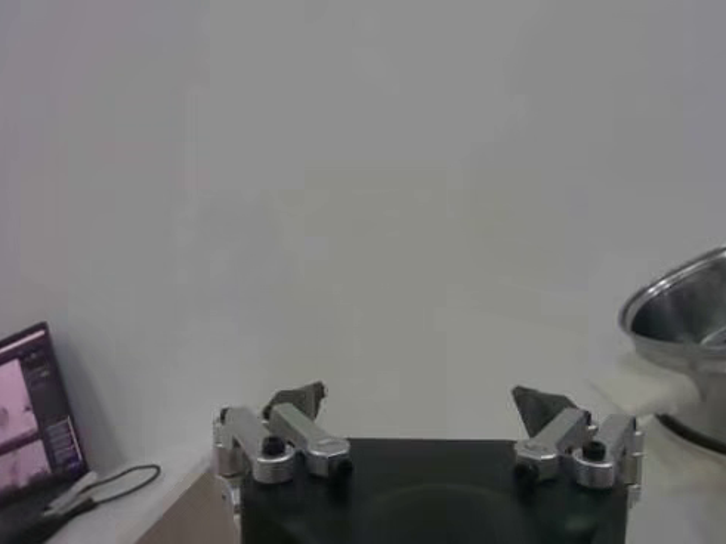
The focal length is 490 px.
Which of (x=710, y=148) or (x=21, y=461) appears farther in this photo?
(x=21, y=461)

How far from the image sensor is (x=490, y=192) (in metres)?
0.678

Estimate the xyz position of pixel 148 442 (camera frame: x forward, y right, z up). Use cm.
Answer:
(80.4, -34.2, -27.4)

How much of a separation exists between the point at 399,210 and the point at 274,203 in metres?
0.189

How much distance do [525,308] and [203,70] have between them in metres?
0.591

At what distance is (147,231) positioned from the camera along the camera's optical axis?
2.559 ft

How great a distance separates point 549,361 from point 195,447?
52.1cm

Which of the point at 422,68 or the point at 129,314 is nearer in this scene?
the point at 422,68

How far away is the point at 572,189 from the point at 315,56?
41.4cm

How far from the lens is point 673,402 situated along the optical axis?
0.297 metres

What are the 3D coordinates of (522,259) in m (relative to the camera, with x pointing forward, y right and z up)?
(0.676, 0.228, 0.018)

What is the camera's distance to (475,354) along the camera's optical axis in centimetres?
69.9

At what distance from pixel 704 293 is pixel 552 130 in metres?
0.315

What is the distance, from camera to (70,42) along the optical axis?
77.8cm

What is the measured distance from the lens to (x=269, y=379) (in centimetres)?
75.8

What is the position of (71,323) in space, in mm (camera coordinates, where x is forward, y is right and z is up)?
(816, -466, -82)

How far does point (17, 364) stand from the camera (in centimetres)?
80.0

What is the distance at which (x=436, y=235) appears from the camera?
69.7 cm

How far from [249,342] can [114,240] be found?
10.53 inches

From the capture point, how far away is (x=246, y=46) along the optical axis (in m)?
0.729
